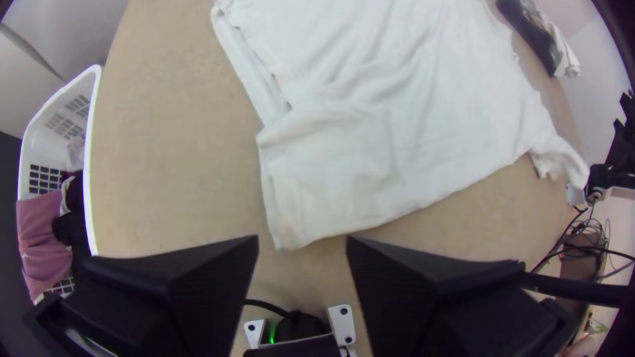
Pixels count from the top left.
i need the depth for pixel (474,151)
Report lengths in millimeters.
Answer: 244 mm
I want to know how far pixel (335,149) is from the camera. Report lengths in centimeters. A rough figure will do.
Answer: 23 cm
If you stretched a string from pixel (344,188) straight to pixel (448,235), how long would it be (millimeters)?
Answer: 147 mm
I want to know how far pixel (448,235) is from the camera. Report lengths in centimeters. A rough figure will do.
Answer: 23 cm
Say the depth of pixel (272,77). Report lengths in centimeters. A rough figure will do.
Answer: 25 cm
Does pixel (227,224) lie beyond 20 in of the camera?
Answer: no
